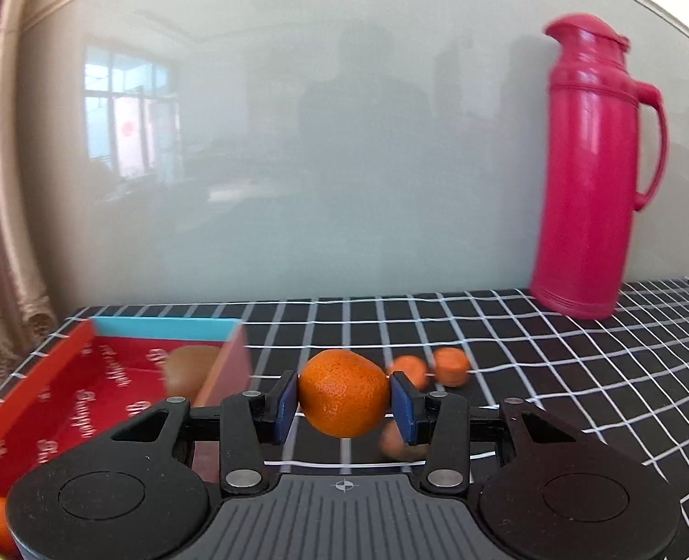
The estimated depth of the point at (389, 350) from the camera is 0.32 m.
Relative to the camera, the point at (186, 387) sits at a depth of 0.23 m.
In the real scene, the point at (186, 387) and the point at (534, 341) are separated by 0.33 m, point to point.
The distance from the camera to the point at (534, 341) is 0.32 m.
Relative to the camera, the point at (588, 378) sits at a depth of 0.25 m.
